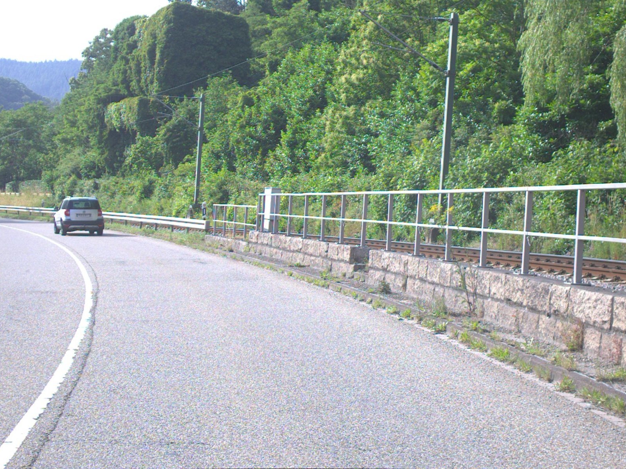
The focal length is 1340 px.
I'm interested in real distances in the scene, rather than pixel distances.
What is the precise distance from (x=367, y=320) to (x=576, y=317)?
4430mm

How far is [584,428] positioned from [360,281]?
14834mm

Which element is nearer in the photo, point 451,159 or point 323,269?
point 323,269

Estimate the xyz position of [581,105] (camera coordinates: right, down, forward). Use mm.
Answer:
(8210, -3912, 40993)

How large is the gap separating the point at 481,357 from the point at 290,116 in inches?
2442

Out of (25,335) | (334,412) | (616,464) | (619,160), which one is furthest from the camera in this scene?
(619,160)

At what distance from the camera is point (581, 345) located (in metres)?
13.1

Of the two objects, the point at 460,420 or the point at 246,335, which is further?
the point at 246,335

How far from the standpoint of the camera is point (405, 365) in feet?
42.3

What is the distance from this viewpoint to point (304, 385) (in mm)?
11396

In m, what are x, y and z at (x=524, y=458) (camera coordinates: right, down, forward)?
(1.30, 1.36, 8.23)

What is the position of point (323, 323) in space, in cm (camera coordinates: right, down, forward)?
(13, 113, 1713)

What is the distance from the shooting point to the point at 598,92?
135ft

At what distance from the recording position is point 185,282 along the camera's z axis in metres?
25.0

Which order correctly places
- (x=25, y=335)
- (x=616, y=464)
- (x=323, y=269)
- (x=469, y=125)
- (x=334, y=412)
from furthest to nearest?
(x=469, y=125), (x=323, y=269), (x=25, y=335), (x=334, y=412), (x=616, y=464)

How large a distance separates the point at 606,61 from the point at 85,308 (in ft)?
90.4

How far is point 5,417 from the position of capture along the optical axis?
9700mm

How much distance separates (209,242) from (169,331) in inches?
1057

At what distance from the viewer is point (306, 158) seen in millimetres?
70678

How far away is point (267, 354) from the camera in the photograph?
13.7 meters

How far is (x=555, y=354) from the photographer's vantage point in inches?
508

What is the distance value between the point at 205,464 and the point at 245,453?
0.39 meters
